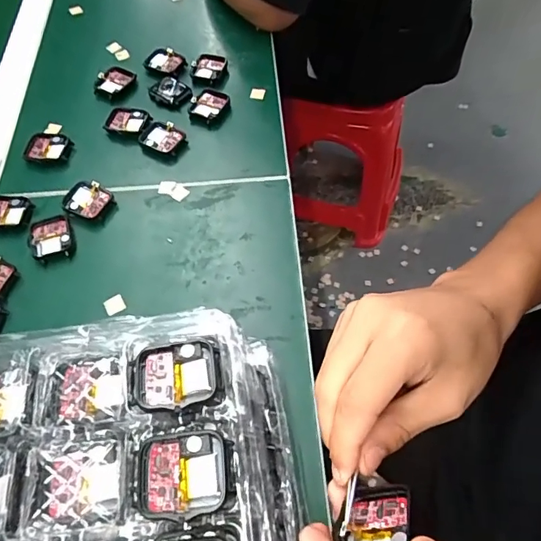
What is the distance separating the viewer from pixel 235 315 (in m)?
0.391

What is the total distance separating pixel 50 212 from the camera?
0.436 m

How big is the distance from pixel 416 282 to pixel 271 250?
941 mm

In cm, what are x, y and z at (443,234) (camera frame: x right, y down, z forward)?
(50.7, -10.5, 133.0)

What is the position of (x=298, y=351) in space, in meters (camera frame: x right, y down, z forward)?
(0.023, 0.067, 0.374)

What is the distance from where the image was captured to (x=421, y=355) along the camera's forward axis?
0.714 feet

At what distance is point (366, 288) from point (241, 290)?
2.918 ft

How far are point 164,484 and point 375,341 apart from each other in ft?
0.406

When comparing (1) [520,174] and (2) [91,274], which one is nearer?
(2) [91,274]

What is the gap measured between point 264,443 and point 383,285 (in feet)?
3.371

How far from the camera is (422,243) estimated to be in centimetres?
131.1

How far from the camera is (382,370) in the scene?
21.8 centimetres

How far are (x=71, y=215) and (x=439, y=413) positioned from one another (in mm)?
364

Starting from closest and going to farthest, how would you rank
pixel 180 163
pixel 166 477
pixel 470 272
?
pixel 166 477, pixel 470 272, pixel 180 163

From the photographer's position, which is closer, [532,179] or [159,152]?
[159,152]

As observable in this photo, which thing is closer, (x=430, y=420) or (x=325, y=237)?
(x=430, y=420)

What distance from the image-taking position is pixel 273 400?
31.1 cm

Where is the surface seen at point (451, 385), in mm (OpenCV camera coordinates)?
(93, 59, 234)

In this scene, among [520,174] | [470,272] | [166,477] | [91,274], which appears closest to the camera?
[166,477]

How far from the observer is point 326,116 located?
99.3cm

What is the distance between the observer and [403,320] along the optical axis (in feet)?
0.730

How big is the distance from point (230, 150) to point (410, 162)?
1.144 metres

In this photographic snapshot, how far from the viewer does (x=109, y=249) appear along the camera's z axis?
0.421 meters
